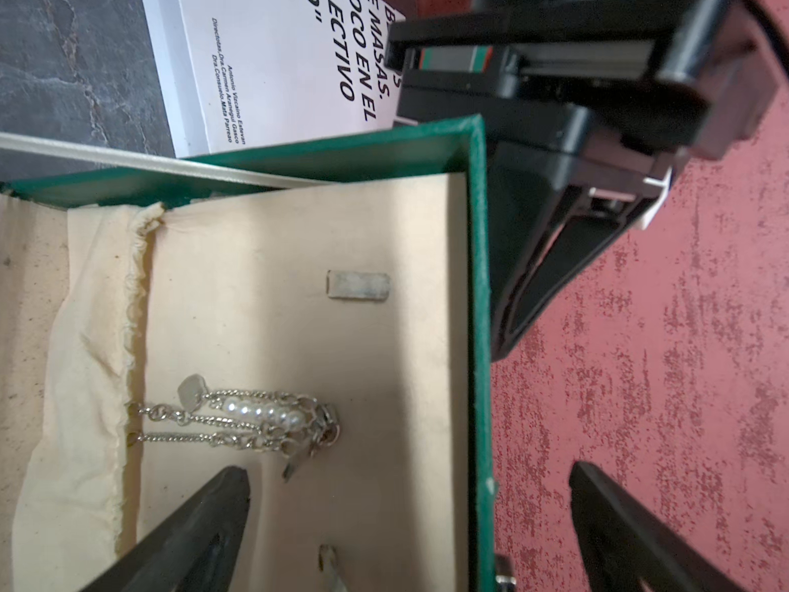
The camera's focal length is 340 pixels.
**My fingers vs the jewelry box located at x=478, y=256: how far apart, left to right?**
Estimate: 0.017 m right.

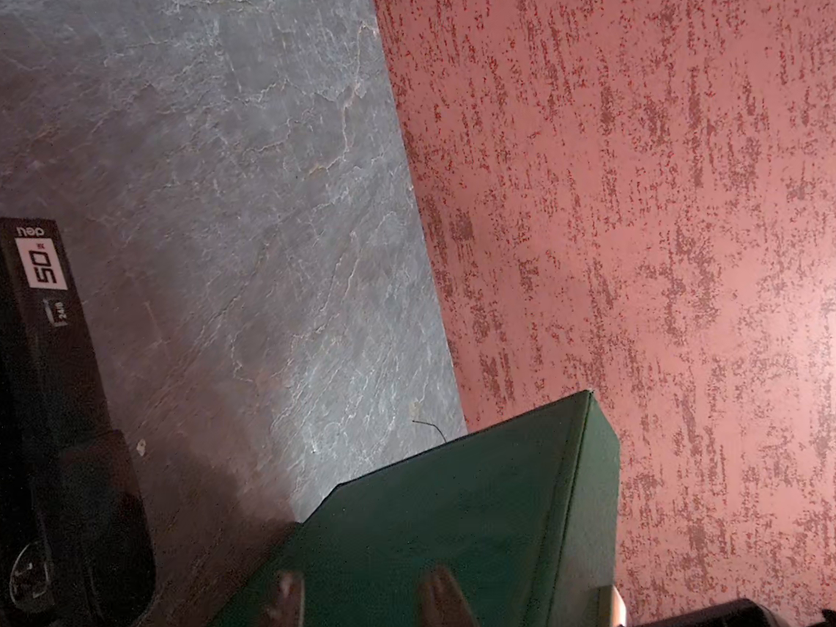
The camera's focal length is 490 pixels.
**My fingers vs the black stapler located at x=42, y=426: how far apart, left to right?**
Estimate: 0.110 m left.

